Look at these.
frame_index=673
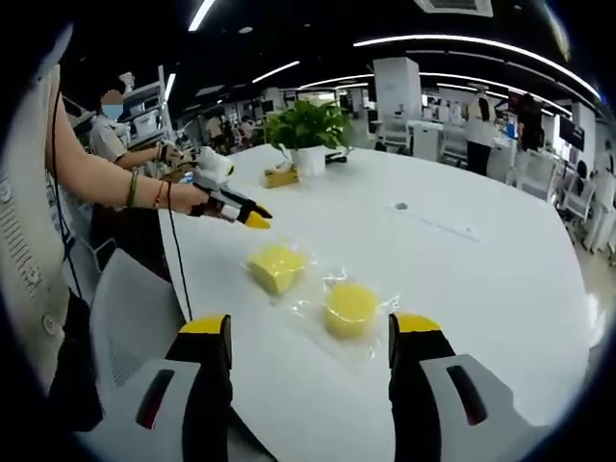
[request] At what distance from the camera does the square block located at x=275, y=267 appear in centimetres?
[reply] 35.5
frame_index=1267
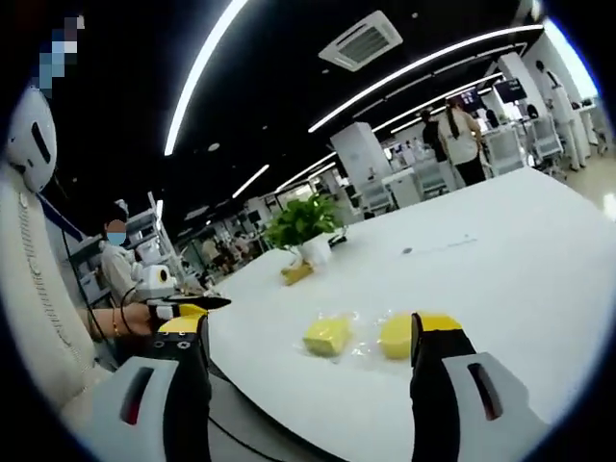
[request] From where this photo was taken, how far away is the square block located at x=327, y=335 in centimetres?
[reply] 36.4
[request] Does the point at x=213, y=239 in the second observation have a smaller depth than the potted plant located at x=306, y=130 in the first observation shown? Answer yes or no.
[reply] No
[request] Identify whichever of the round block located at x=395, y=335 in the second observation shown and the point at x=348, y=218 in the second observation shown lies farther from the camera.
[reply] point at x=348, y=218 in the second observation shown
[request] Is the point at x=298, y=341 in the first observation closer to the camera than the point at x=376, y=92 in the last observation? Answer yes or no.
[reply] Yes
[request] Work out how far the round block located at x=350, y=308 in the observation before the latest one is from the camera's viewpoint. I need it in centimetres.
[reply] 26.5
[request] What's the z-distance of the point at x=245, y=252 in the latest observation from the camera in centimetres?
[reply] 559.1
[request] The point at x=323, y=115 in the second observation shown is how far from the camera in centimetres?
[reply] 399.1
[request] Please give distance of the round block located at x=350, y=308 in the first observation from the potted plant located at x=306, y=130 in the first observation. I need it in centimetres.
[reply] 64.3
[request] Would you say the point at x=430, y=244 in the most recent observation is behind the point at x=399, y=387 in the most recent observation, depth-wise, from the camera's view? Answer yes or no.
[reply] Yes
